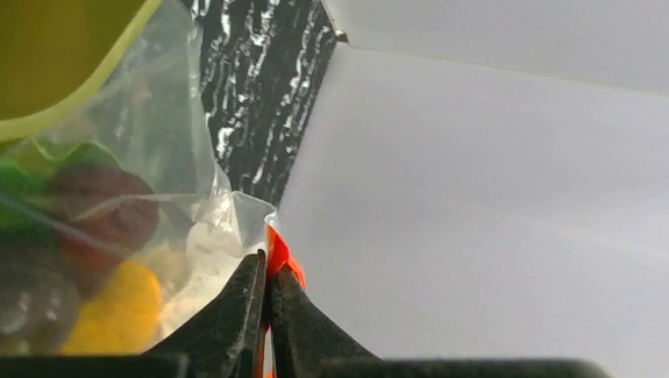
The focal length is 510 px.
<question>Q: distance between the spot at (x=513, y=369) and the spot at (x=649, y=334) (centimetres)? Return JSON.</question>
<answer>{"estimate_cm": 81.5}</answer>
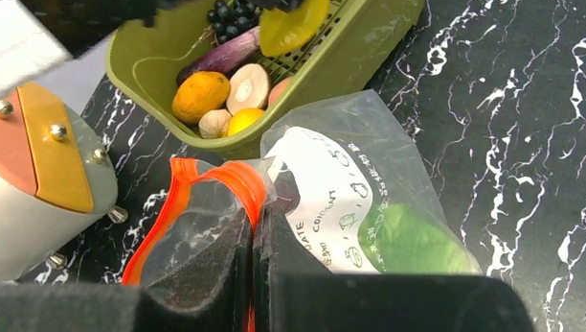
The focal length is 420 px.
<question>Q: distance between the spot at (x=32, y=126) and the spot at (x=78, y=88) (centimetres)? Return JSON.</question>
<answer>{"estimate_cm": 26.0}</answer>
